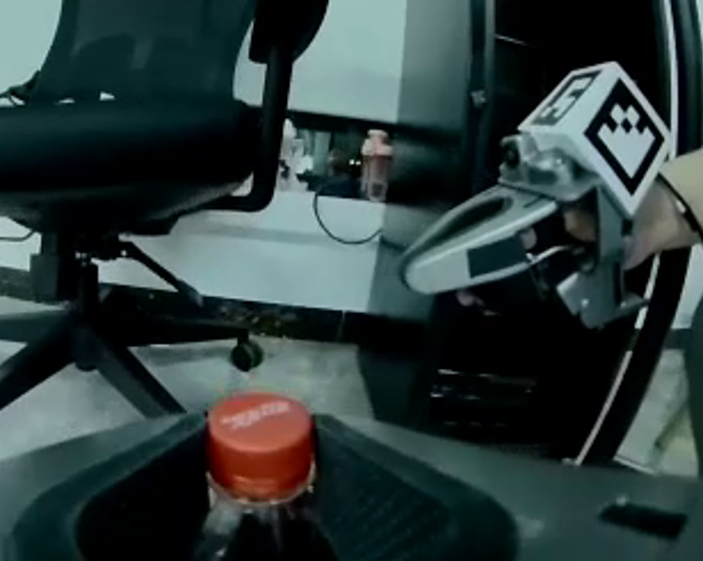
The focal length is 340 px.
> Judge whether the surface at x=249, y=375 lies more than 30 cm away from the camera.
yes
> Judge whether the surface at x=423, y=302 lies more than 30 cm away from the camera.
yes
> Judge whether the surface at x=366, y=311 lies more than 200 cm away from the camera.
no
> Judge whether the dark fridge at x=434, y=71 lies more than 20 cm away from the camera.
yes
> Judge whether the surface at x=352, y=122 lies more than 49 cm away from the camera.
yes
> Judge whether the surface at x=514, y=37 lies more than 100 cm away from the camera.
no
